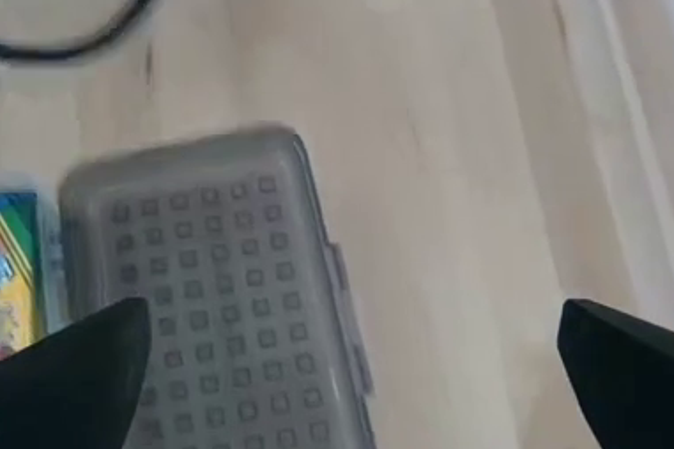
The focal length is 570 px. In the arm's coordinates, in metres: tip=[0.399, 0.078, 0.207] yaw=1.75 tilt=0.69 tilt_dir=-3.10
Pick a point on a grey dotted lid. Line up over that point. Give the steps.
Grey dotted lid: at (193, 230)
Where the gripper would land: (267, 400)
Gap right in the image: about -0.043 m
Gap up in the image: about 0.092 m
Image right, in the arm's axes = (cos(yaw), sin(yaw)) = (cos(1.75), sin(1.75)) = (-0.178, 0.984)
Image up, in the arm's axes = (-sin(yaw), cos(yaw)) = (-0.984, -0.178)
Move = gap right * image right + gap up * image up = -0.043 * (-0.178, 0.984) + 0.092 * (-0.984, -0.178) = (-0.083, -0.059) m
Goal = tip + move = (0.399, 0.078) + (-0.083, -0.059) = (0.316, 0.019) m
Length of the move = sqrt((-0.083)^2 + (-0.059)^2) = 0.102 m
Lined up before the move (within 0.02 m)? 0.102 >= 0.02, so no
